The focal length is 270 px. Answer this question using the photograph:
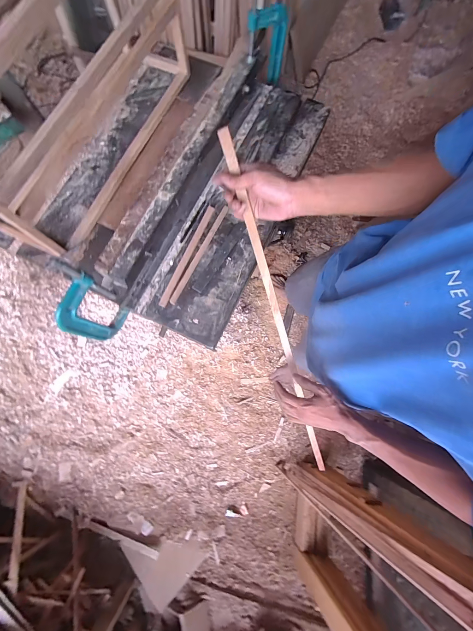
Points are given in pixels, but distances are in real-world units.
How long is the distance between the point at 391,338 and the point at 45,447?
1.51 m

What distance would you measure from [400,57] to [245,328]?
6.073 ft

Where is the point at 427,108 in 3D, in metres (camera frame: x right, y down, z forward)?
(1.062, -1.152, 1.479)

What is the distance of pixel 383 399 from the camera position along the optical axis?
1.313 ft

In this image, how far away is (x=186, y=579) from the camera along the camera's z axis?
113.7cm

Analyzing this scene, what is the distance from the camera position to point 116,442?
123.6 cm

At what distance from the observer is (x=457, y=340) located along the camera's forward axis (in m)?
0.23

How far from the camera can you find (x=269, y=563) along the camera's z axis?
1199 mm

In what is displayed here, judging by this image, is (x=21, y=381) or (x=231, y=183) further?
(x=21, y=381)

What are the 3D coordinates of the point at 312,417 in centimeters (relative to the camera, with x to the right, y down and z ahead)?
(14.2, 19.1, 50.0)

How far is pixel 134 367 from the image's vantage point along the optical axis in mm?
1281

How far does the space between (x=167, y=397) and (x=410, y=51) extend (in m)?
2.38

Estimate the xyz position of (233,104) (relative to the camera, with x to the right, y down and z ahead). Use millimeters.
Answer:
(-7, -588, 741)

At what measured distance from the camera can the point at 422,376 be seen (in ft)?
0.91

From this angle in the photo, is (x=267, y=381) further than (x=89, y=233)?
Yes

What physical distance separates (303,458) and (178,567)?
707mm

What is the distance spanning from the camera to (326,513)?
0.96m

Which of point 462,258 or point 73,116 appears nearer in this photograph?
point 462,258

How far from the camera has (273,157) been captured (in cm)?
73.3

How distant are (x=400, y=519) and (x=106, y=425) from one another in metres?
1.20

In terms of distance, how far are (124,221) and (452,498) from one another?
0.78 meters

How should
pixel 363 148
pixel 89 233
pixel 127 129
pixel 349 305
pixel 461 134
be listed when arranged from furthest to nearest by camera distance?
pixel 363 148 → pixel 127 129 → pixel 89 233 → pixel 349 305 → pixel 461 134

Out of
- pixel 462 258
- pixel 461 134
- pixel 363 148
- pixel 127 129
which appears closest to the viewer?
pixel 462 258
